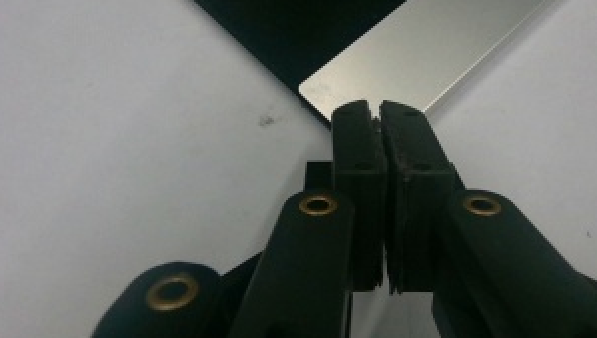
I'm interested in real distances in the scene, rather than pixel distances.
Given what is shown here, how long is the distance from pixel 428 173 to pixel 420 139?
0.042 feet

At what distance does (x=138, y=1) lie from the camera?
0.469 feet

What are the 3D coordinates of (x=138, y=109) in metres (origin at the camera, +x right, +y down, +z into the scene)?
(-0.044, -0.017, 0.126)

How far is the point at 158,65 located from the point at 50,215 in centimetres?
4.9

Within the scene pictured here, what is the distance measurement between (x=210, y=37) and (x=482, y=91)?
8.2 centimetres

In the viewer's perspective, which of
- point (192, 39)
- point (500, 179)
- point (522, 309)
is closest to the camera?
point (522, 309)

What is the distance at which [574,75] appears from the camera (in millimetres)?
118

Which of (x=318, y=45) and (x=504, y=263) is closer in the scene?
(x=504, y=263)

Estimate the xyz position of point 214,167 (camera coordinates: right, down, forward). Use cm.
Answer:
(-2.1, -0.1, 11.7)

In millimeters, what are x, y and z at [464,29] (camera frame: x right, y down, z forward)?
(49, -41, 121)

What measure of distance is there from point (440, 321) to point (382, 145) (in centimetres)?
3.6

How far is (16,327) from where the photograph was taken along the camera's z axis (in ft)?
0.345

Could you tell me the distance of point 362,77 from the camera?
0.369 feet

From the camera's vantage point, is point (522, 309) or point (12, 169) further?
point (12, 169)

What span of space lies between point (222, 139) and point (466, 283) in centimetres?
7.7

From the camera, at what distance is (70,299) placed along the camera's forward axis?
10.6 centimetres

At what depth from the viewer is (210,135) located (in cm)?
12.1

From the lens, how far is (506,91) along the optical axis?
0.386ft

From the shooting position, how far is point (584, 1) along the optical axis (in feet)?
0.420

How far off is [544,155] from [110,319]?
10.5cm

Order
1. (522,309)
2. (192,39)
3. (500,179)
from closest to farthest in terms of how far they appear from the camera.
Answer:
(522,309)
(500,179)
(192,39)

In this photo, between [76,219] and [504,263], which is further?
[76,219]

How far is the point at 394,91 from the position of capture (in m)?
0.109
